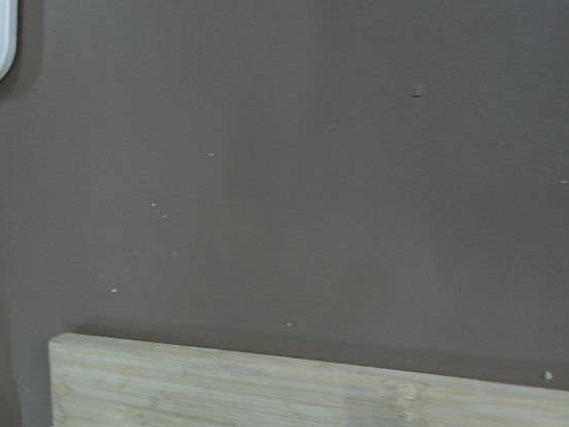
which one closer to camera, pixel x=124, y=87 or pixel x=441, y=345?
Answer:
pixel x=441, y=345
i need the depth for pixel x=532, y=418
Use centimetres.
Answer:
approximately 23.1 cm
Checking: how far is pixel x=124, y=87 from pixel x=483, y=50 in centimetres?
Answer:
approximately 22.9 cm
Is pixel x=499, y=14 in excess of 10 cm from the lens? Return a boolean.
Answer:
true
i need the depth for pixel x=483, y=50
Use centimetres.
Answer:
approximately 24.3 cm
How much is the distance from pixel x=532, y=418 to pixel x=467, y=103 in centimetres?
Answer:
approximately 15.9 cm
